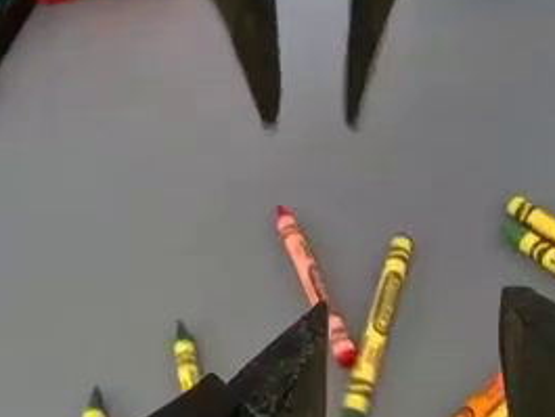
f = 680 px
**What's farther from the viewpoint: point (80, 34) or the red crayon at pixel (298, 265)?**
point (80, 34)

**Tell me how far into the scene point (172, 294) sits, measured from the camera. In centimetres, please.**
31.3 centimetres

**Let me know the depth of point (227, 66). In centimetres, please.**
41.6 centimetres

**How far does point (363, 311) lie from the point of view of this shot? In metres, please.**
0.277 metres

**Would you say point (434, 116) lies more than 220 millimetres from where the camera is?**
yes

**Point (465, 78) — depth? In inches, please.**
13.7 inches

